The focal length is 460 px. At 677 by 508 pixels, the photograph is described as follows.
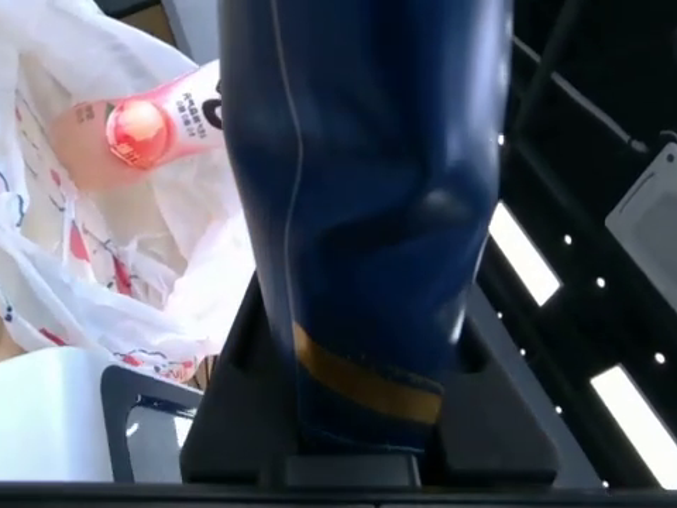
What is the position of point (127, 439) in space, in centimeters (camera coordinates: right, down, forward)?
(-6.5, 5.7, 13.8)

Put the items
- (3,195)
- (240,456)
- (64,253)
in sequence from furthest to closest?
(64,253) > (3,195) > (240,456)

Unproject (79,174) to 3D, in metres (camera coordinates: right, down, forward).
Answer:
(-0.203, -0.062, 0.348)

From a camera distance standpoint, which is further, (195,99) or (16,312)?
(195,99)

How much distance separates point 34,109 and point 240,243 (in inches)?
7.43

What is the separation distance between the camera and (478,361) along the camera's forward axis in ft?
0.278

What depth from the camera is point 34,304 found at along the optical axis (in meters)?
0.197

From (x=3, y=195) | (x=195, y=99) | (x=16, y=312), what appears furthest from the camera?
(x=195, y=99)

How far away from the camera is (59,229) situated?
28.4cm

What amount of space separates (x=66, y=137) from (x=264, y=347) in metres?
0.334

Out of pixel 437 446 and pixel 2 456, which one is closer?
pixel 437 446

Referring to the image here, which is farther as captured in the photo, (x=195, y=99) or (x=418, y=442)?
(x=195, y=99)

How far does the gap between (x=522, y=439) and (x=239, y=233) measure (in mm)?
371

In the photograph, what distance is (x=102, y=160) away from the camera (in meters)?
0.346

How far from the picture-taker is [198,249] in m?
0.431

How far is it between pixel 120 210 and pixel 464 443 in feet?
1.336

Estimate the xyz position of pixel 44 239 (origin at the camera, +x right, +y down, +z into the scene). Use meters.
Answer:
(-0.172, -0.009, 0.259)

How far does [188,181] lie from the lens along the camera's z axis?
1.472ft

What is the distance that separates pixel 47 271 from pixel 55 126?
0.566ft

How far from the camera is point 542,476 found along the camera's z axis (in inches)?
2.59

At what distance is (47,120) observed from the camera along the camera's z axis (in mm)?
338

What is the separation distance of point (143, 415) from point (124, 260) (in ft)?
0.919

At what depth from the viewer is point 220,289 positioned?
1.265 ft
